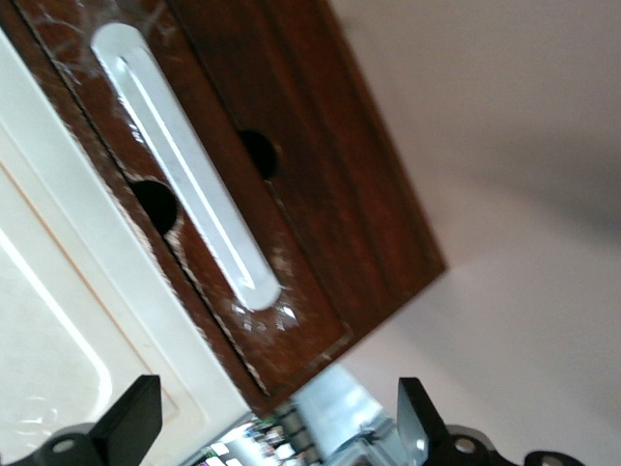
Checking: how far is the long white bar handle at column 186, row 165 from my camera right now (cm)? ~24.9 cm
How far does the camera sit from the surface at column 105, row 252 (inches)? ~10.0 in
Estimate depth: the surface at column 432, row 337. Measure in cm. ~50.2 cm
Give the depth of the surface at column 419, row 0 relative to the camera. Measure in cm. ~25.1 cm
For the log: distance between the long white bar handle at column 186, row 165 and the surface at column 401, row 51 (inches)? ~6.7 in
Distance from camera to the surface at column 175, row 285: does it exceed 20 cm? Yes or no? Yes
